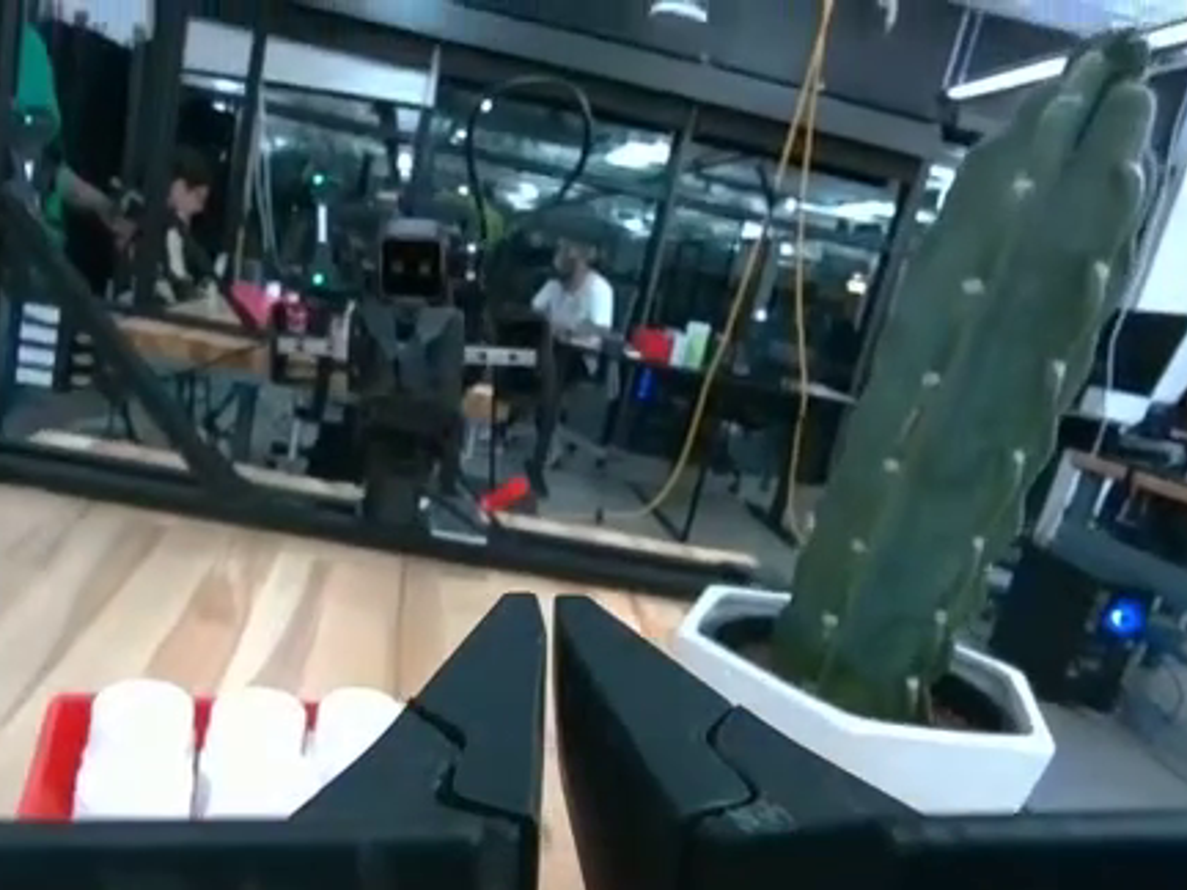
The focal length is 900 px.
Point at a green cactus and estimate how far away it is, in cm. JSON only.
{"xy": [1015, 278], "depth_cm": 28.6}
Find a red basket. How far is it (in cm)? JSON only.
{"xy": [61, 740], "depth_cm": 33.6}
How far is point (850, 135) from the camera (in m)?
4.115
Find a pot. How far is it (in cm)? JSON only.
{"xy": [946, 770], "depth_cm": 28.6}
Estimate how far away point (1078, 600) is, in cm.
323.5
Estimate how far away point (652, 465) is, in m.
4.113
